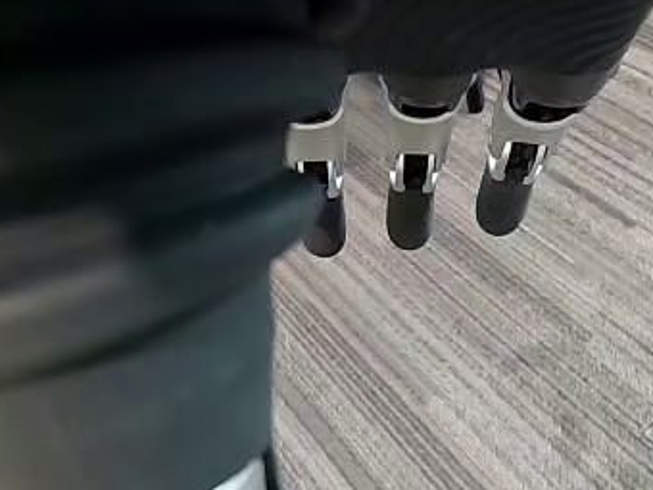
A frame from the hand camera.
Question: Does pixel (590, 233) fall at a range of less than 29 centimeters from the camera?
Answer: No

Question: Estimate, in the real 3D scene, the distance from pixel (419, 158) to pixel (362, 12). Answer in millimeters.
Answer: Approximately 83 millimeters

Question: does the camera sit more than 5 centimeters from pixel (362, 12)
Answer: Yes

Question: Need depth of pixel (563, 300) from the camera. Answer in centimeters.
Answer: Approximately 59 centimeters

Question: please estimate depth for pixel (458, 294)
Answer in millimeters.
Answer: Approximately 639 millimeters

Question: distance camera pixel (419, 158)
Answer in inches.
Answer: Approximately 6 inches

